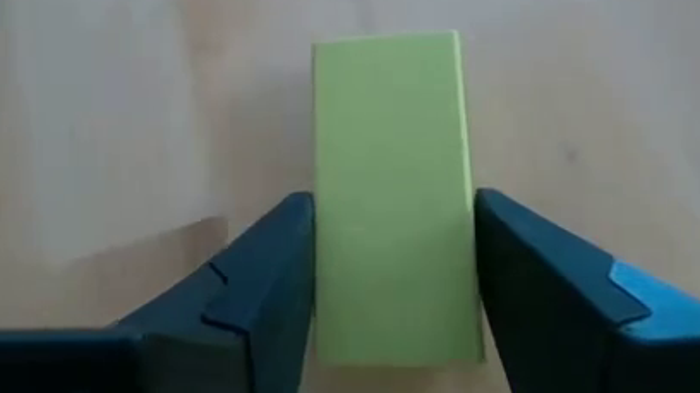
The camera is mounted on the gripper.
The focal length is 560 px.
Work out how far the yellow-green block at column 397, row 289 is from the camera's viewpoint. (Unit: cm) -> 9.1 centimeters.
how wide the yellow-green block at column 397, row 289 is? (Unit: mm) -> 26 millimeters.
